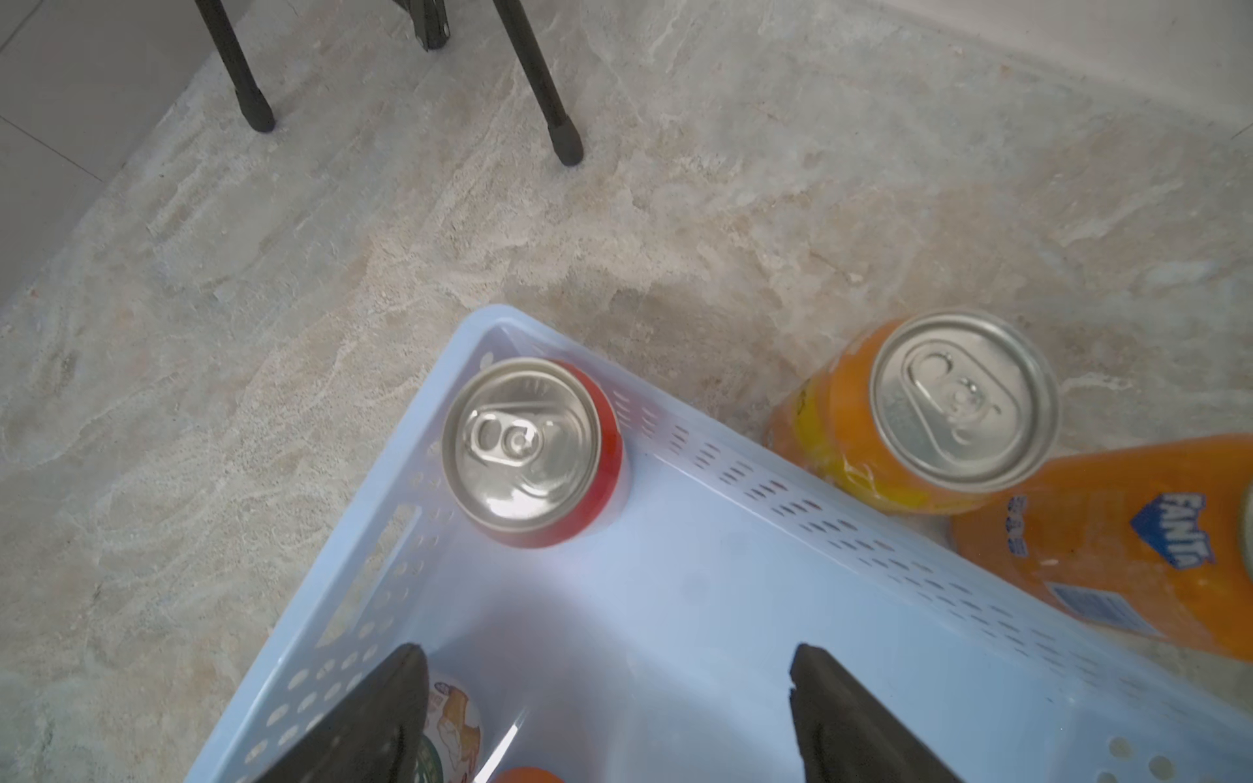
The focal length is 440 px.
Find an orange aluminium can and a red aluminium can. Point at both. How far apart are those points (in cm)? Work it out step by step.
Orange aluminium can: pixel (924, 422), depth ≈ 13.7 cm
Red aluminium can: pixel (537, 471), depth ≈ 14.6 cm
Difference across the image ≈ 12.3 cm
Depth difference = 14.6 - 13.7 = 0.9 cm
Straight-line distance = √(difference across the image² + depth difference²) = √(12.3² + 0.9²) = 12.3 cm
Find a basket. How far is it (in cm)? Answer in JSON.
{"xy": [615, 643], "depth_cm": 23.7}
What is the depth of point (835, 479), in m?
0.167
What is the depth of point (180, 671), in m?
0.263
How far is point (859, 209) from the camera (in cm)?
27.7
